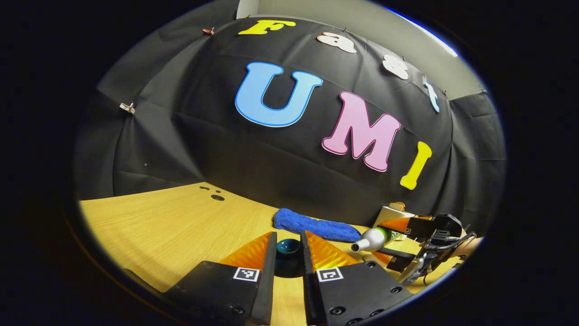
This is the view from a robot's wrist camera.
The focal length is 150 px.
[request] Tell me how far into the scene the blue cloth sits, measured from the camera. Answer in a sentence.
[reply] That's 49.4 centimetres.
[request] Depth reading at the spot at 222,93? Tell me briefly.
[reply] 53.4 centimetres.
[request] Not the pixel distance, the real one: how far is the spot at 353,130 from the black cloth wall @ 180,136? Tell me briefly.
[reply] Somewhere around 82.3 centimetres.
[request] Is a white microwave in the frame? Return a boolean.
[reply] False
